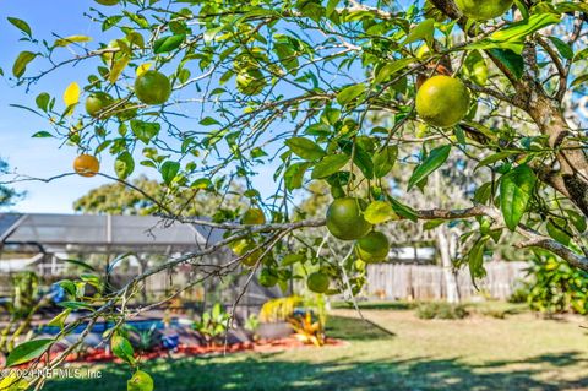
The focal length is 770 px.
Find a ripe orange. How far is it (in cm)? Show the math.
Location: (442, 101)
Endpoints: (417, 109), (468, 92)
Apparent size = √((468 − 417)² + (109 − 92)²) = 54 px
True size ≈ 7.2 cm
Distance = focal length × true size ÷ apparent size = 770 × 7.2 ÷ 54 = 102.7 cm
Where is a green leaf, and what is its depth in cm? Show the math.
Location: (524, 27)
Endpoints: (491, 39), (559, 16)
Apparent size = √((559 − 491)² + (39 − 16)²) = 72 px
True size ≈ 9.3 cm
Distance = focal length × true size ÷ apparent size = 770 × 9.3 ÷ 72 = 99.5 cm
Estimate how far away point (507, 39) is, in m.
1.011
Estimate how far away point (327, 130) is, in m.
1.054
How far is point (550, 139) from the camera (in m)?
1.056
